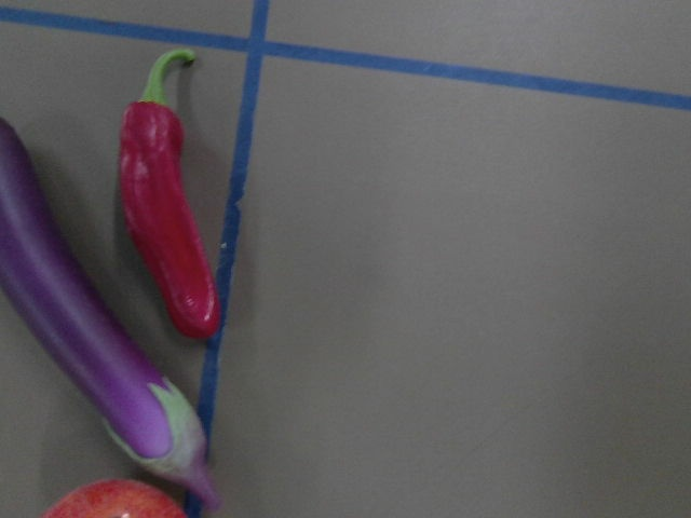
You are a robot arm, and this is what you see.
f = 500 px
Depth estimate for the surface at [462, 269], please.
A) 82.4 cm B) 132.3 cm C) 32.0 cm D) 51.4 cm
C
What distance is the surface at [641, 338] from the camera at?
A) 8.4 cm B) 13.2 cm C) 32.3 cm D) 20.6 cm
C
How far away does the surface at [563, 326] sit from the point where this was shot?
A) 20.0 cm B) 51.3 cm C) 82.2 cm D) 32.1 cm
D
